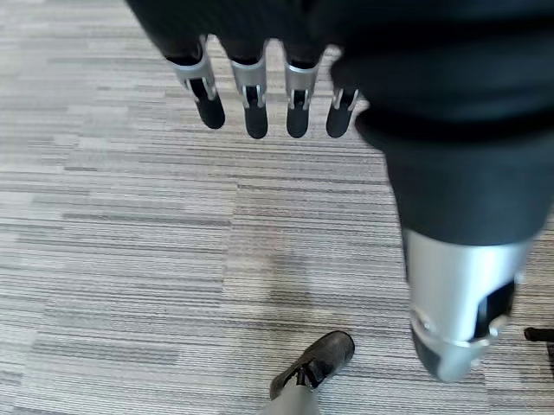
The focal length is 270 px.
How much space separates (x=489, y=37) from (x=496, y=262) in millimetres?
57

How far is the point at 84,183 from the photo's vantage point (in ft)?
2.31

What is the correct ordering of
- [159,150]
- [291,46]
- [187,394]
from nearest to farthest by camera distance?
[291,46] < [187,394] < [159,150]

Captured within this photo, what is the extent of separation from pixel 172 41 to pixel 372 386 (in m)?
0.63

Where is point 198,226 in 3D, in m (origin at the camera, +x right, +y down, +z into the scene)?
(-0.204, 0.007, 0.654)

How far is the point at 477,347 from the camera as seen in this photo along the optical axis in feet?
0.32

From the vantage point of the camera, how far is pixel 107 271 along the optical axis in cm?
62.7

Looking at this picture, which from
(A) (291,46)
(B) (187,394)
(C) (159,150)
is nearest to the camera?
(A) (291,46)

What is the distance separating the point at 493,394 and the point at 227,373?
522 mm

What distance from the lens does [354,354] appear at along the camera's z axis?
562 mm

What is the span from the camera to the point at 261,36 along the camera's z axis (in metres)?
0.07

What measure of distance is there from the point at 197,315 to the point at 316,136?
1.751ft

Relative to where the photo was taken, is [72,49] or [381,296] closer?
[381,296]

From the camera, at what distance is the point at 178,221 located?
0.66 m

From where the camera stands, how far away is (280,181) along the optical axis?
679 millimetres

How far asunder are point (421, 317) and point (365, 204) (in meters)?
0.57

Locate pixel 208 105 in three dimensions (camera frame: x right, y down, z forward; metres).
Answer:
(-0.043, -0.067, 0.155)

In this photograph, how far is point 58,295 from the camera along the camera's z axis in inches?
24.12

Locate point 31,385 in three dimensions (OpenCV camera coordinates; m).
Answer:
(-0.526, 0.340, 0.557)

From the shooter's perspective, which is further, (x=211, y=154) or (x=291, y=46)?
(x=211, y=154)

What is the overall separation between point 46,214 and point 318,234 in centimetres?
68.1

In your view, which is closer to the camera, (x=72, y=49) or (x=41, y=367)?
(x=41, y=367)

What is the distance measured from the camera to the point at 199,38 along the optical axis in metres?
0.09
